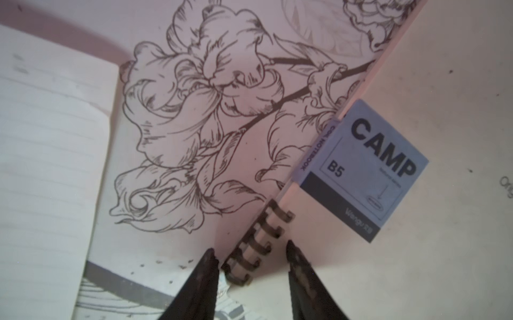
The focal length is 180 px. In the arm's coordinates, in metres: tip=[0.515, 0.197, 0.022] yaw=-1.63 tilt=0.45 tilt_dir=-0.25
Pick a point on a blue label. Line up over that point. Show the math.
Blue label: pixel (369, 166)
Where the gripper would land: (252, 255)
Error right in the image: about 0.065 m
Error up in the image: about 0.046 m
Image right, in the arm's axes = (cos(yaw), sin(yaw)) = (cos(-1.63), sin(-1.63)) = (-0.059, -0.998)
Image up, in the arm's axes = (-sin(yaw), cos(yaw)) = (0.998, -0.059)
Move = error right * image right + error up * image up = 0.065 * (-0.059, -0.998) + 0.046 * (0.998, -0.059) = (0.042, -0.068) m
Target = tip + move = (0.515, 0.197) + (0.042, -0.068) = (0.557, 0.129) m
Length of the move = sqrt(0.042^2 + (-0.068)^2) = 0.080 m
Lined up to begin with (within 0.02 m)? 0.080 >= 0.02, so no
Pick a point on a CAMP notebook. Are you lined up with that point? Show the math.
CAMP notebook: pixel (444, 96)
Where the gripper would land: (252, 255)
Error right in the image: about 0.109 m
Error up in the image: about 0.084 m
Image right, in the arm's axes = (cos(yaw), sin(yaw)) = (cos(-1.63), sin(-1.63)) = (-0.059, -0.998)
Image up, in the arm's axes = (-sin(yaw), cos(yaw)) = (0.998, -0.059)
Move = error right * image right + error up * image up = 0.109 * (-0.059, -0.998) + 0.084 * (0.998, -0.059) = (0.077, -0.114) m
Target = tip + move = (0.515, 0.197) + (0.077, -0.114) = (0.592, 0.083) m
Length of the move = sqrt(0.077^2 + (-0.114)^2) = 0.138 m
Lined up (within 0.02 m)? 0.138 >= 0.02, so no
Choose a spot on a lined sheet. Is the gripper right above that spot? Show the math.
Lined sheet: pixel (50, 166)
Where the gripper would land: (252, 255)
Error right in the image: about -0.101 m
Error up in the image: about 0.046 m
Image right, in the arm's axes = (cos(yaw), sin(yaw)) = (cos(-1.63), sin(-1.63)) = (-0.059, -0.998)
Image up, in the arm's axes = (-sin(yaw), cos(yaw)) = (0.998, -0.059)
Move = error right * image right + error up * image up = -0.101 * (-0.059, -0.998) + 0.046 * (0.998, -0.059) = (0.052, 0.098) m
Target = tip + move = (0.515, 0.197) + (0.052, 0.098) = (0.567, 0.295) m
Length of the move = sqrt(0.052^2 + 0.098^2) = 0.111 m
Lined up (within 0.02 m)? 0.111 >= 0.02, so no
